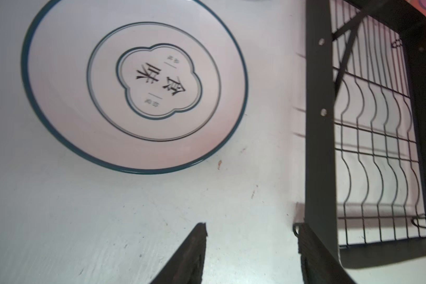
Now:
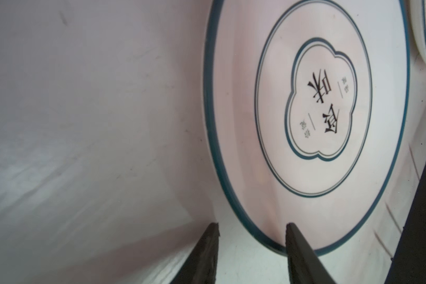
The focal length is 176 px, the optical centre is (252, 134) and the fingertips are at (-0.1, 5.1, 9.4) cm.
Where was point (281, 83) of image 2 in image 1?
[113, 89]
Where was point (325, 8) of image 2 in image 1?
[124, 31]
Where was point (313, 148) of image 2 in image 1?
[167, 109]
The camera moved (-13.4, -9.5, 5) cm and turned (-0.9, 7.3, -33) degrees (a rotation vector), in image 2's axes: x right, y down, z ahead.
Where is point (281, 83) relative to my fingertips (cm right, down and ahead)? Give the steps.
Match in image 1: (113, 89)
Lens distortion: small
Corrected for the turn = (113, 89) rotated by (0.9, -7.3, 33) degrees = (128, -2)
Shift in x = 128 - 281 = -153 px
Pixels from centre = 128 - 252 = -124 px
Depth = (focal length * move right - pixels from centre * move ahead) / shift = (176 * (-13.4) - (-124) * 5) / (-153) = (-2358.4 - (-620)) / (-153) = -1738.4 / (-153) = 11.4 cm
Right of the camera ~ 1.9 cm
Down from the camera ~ -3.1 cm
From the fingertips = (right, down, depth) - fingertips = (1.9, -3.1, 11.4) - (-0.1, 5.1, 9.4) = (2.0, -8.2, 2.0) cm
If I closed now, would that point be between the fingertips? no
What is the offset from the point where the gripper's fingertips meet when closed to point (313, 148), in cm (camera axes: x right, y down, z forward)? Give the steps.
Match in image 1: (167, 109)
Lens distortion: small
Corrected for the turn = (167, 109) rotated by (0.9, -7.3, 33) degrees = (169, 53)
Shift in x = 169 - 313 = -144 px
Pixels from centre = 169 - 252 = -83 px
Depth = (focal length * move right - pixels from centre * move ahead) / shift = (176 * (-13.4) - (-83) * 5) / (-144) = (-2358.4 - (-415)) / (-144) = -1943.4 / (-144) = 13.5 cm
Right of the camera = (x - centre x) * depth / focal length = (313 - 252) * 13.5 / 176 = 4.7 cm
Down from the camera = (y - centre y) * depth / focal length = (148 - 134) * 13.5 / 176 = 1.1 cm
From the fingertips = (right, down, depth) - fingertips = (4.7, 1.1, 13.5) - (-0.1, 5.1, 9.4) = (4.8, -4.0, 4.1) cm
If I closed now, would that point be between the fingertips? no
